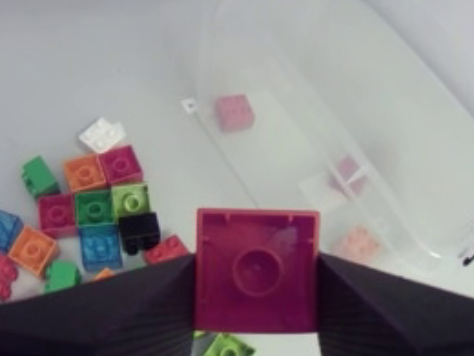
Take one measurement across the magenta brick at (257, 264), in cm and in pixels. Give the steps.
Physical size ≈ 3.2 cm
Endpoints: (257, 210), (257, 333)
Apparent size = 333 − 210 = 123 px
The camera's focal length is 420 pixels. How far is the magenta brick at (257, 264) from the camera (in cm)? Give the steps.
Distance from the camera = focal length × physical size / apparent size = 420 × 3.2 / 123 = 10.9 cm
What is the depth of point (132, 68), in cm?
44.0
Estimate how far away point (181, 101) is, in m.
0.431
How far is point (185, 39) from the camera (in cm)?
48.7
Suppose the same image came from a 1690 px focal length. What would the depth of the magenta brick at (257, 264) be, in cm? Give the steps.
Distance from the camera = focal length × physical size / apparent size = 1690 × 3.2 / 123 = 44.0 cm
